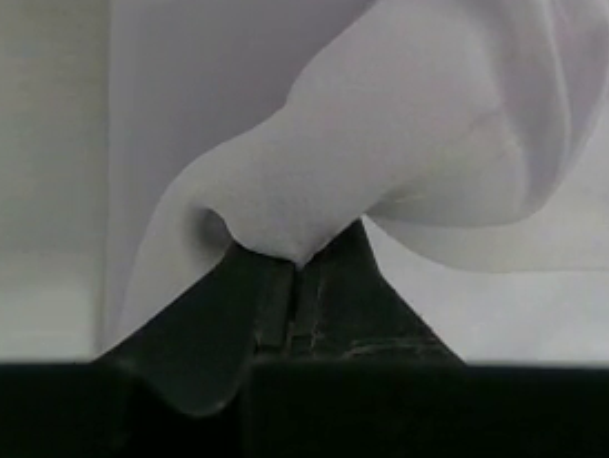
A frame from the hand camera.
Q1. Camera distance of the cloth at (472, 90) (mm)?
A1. 135 millimeters

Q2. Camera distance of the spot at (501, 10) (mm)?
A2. 136 millimeters

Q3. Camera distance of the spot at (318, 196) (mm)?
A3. 126 millimeters

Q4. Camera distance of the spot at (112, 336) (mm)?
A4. 240 millimeters

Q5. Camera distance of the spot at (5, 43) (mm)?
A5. 175 millimeters

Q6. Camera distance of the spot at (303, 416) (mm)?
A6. 36 millimeters

